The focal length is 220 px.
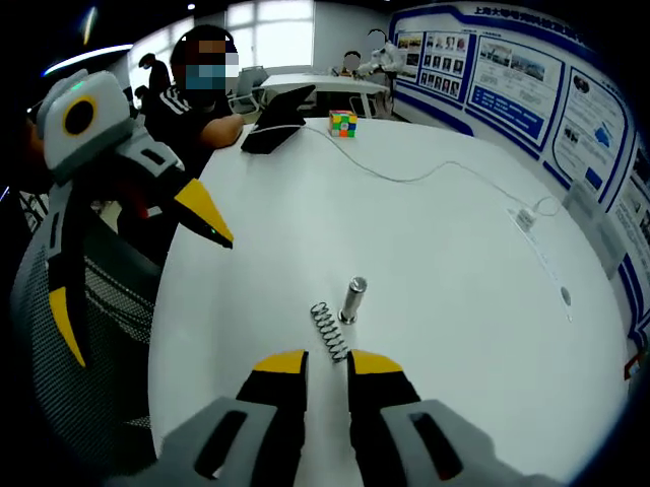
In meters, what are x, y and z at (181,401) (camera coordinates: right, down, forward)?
(-0.124, 0.127, 0.113)

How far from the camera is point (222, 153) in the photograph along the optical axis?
0.387 metres

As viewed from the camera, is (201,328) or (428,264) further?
(428,264)

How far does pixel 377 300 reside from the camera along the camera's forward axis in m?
0.191

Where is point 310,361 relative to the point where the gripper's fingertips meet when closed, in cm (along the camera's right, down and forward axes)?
(-1.9, 2.6, 2.7)

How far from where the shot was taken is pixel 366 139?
0.448 meters

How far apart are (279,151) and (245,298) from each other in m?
0.313

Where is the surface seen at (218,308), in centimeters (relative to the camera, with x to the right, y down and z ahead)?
(-10.2, 5.4, 17.5)

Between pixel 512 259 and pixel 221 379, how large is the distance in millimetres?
386

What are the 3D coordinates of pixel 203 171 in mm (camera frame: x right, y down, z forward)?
(-236, -148, 336)

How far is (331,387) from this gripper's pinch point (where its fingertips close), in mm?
45

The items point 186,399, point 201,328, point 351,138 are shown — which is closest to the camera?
point 186,399

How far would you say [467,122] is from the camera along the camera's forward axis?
1842 mm

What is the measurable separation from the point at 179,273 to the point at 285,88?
186.7cm

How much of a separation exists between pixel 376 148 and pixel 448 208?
21.2cm

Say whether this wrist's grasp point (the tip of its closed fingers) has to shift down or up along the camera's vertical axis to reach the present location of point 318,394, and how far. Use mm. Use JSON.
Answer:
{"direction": "down", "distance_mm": 47}

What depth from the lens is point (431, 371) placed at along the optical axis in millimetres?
146

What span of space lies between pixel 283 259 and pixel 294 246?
2.0cm

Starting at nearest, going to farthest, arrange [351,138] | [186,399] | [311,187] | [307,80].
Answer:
1. [186,399]
2. [311,187]
3. [351,138]
4. [307,80]

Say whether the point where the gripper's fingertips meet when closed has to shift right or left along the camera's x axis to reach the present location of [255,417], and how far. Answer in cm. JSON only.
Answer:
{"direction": "left", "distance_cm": 2.6}

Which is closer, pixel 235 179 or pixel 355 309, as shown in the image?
pixel 355 309

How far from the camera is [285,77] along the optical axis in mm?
1944

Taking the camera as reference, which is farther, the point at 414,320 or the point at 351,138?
the point at 351,138

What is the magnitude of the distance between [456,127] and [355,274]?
2941 millimetres

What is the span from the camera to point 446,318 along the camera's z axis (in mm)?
179

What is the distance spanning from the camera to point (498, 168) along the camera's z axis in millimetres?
462

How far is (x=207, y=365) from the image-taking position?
139 mm
